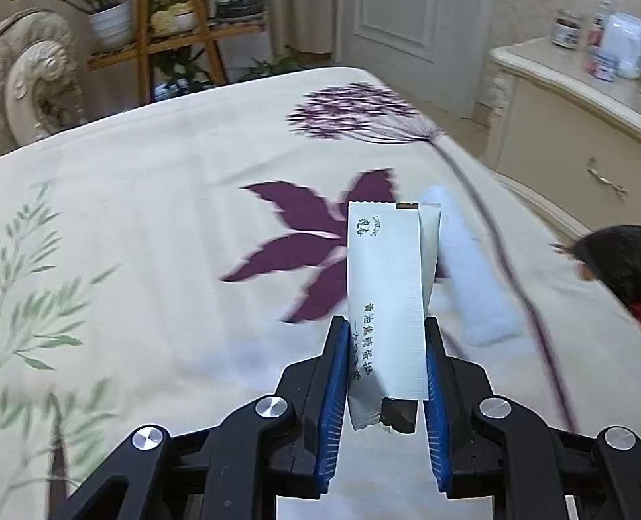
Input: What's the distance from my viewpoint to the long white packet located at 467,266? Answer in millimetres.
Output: Somewhere near 204 mm.
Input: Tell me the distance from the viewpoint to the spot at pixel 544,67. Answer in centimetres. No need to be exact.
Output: Its depth is about 74 cm.
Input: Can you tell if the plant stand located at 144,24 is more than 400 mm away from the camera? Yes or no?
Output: Yes.
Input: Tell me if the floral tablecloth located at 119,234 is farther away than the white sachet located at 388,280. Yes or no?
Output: Yes.
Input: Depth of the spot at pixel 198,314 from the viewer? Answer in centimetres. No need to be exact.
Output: Around 20 cm.
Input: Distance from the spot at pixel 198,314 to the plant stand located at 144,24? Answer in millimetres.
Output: The distance is about 1130 mm.
